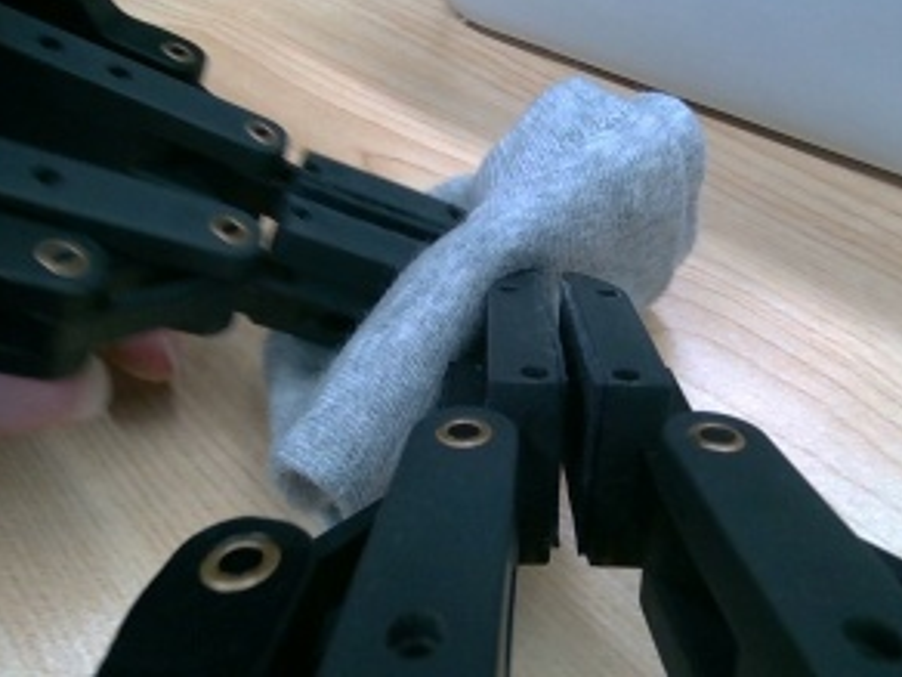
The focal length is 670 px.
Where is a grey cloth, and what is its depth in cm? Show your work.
Location: (576, 196)
Endpoints: (279, 479), (691, 114)
Span in the image = √((691 - 279)² + (479 - 114)²) = 550 px
True span ≈ 8.0 cm
Distance from the camera = focal length · true span / span in the image = 670 · 8.0 / 550 = 9.7 cm
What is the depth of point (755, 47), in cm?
16.1
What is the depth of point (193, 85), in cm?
11.0
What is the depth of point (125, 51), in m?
0.102
